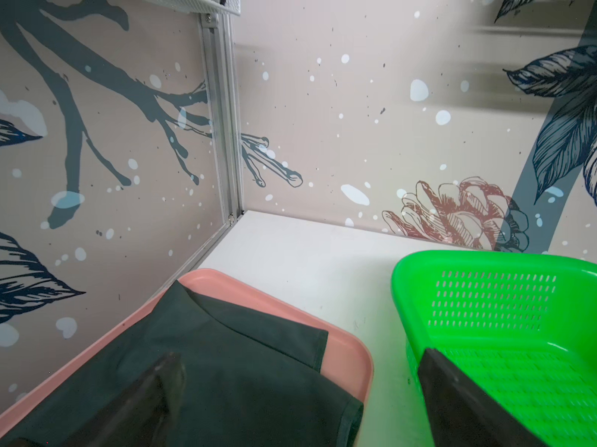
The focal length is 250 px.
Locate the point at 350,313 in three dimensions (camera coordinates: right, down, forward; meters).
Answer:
(0.069, 0.110, 0.331)

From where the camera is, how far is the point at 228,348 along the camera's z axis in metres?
0.26

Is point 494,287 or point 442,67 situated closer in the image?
point 494,287

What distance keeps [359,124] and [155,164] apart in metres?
0.35

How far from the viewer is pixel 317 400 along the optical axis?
0.720 ft

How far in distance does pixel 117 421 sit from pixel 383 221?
519mm

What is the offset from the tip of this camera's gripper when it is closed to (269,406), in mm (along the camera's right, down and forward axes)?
(-27, 101, 126)

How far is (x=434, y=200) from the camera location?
48.9cm

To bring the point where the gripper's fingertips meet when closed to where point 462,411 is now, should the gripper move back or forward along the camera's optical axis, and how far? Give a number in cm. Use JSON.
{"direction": "back", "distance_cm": 2.3}

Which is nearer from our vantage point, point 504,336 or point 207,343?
point 207,343

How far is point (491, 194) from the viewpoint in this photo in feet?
1.51

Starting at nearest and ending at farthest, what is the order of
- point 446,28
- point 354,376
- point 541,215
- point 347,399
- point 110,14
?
point 347,399, point 354,376, point 110,14, point 446,28, point 541,215

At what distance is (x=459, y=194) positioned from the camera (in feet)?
1.55

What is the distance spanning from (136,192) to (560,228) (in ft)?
2.34

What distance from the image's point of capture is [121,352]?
0.26 meters

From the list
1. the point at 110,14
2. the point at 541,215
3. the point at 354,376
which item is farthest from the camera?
the point at 541,215

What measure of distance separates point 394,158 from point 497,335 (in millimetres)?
305

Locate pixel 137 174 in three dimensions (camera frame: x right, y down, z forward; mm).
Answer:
(-221, -63, 346)

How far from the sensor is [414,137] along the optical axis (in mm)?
453

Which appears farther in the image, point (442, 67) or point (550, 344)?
point (442, 67)

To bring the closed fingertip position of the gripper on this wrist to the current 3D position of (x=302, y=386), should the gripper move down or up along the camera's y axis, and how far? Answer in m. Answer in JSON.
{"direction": "down", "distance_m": 0.090}

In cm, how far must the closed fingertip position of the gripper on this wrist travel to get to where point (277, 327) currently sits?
21.3

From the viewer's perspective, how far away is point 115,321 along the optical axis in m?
0.35

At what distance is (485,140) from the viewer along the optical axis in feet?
1.41

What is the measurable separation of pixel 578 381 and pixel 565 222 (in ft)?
1.03

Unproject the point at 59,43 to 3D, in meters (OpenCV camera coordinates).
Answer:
(-0.229, -0.162, 0.240)

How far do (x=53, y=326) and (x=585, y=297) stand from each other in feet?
1.87
